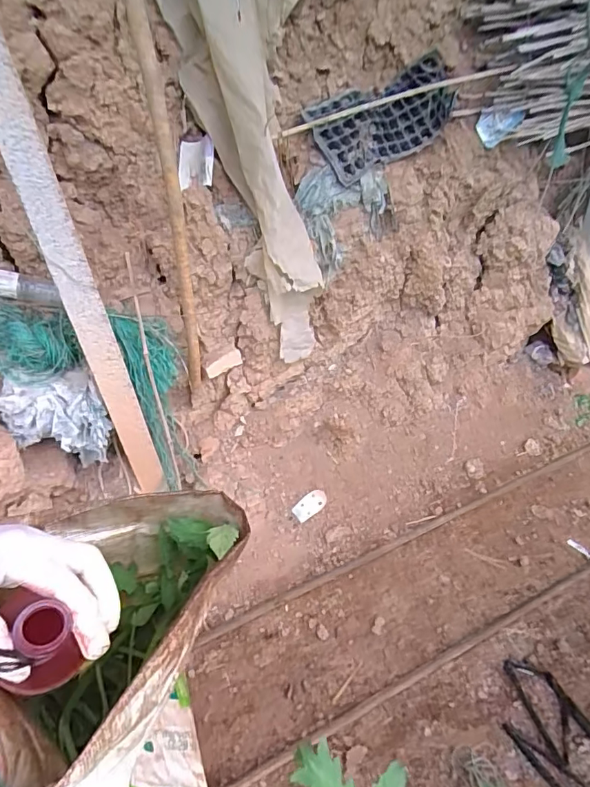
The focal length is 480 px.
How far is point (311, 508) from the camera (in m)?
1.422
